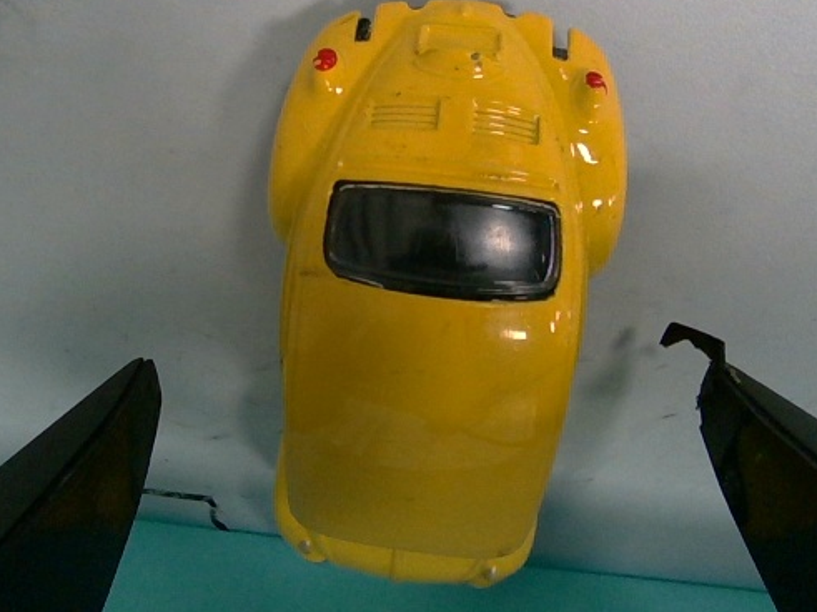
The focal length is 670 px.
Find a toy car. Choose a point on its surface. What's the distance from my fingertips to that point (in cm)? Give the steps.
Where the fingertips would meet: at (413, 364), depth: about 10.2 cm
Toy car: at (450, 157), depth: about 7.4 cm
Ahead = object depth - fingertip depth = 7.4 - 10.2 = -2.8 cm
Right of the fingertips: about 0.2 cm
Down from the fingertips: about -2.9 cm
Distance = sqrt(ahead^2 + right^2 + down^2) = sqrt((-2.8)^2 + 0.2^2 + (-2.9)^2) = 4.0 cm
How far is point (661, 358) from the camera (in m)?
0.115
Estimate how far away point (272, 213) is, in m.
0.089
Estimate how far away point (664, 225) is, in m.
0.102
